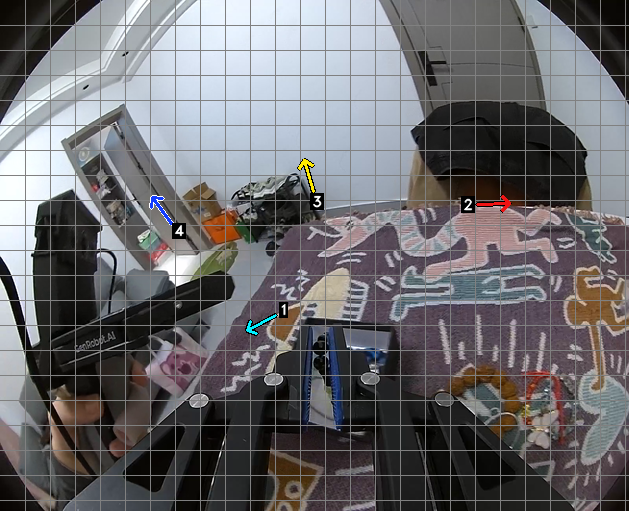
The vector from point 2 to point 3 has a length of 1.54 m.
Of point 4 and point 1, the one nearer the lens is point 1.
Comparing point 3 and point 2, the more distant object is point 3.
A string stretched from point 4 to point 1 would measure 2.77 m.
